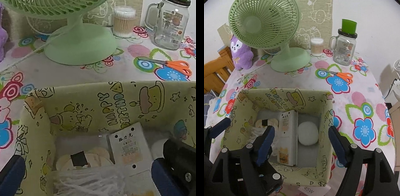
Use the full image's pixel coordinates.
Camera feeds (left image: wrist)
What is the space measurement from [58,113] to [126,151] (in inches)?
3.56

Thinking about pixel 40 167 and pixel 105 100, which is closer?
pixel 40 167

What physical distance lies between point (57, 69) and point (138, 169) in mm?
247

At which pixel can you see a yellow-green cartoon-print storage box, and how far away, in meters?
(139, 95), 0.170 meters

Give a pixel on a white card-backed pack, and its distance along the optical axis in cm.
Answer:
(128,146), 18.7 cm

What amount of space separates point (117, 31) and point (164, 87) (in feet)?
0.96

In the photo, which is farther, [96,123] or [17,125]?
[17,125]

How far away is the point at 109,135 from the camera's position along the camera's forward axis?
20.7cm

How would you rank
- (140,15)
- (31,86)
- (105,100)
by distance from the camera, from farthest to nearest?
(140,15) > (31,86) > (105,100)

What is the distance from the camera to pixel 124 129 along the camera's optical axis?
0.662 feet

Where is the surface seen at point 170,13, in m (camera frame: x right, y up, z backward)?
(0.167, 0.196, -0.317)

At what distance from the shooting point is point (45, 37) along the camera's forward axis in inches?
16.45

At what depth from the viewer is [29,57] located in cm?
36.0

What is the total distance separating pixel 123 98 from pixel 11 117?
19.2cm

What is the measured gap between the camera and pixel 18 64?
0.34 metres

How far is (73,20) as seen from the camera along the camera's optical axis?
1.049 feet

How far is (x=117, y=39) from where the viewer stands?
1.329ft

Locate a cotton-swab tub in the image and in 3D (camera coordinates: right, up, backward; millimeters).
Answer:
(123,21), at (66, 192, -378)

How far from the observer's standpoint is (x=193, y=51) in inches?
15.57

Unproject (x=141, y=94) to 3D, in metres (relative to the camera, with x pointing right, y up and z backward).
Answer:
(0.046, 0.004, -0.170)
